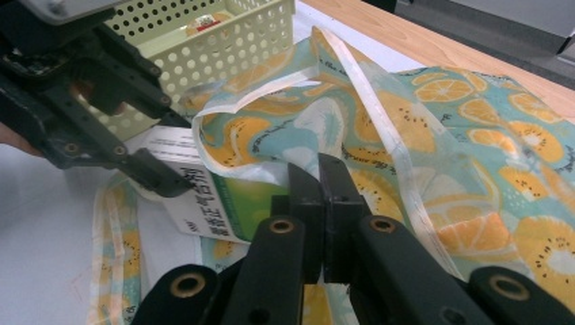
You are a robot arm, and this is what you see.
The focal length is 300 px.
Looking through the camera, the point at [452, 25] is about 148.4cm away.
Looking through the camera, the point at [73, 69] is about 17.7cm away.
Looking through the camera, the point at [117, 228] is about 26.4cm away.
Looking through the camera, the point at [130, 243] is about 25.3cm away.
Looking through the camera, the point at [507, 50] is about 130.6cm away.
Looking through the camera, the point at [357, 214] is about 7.9cm away.
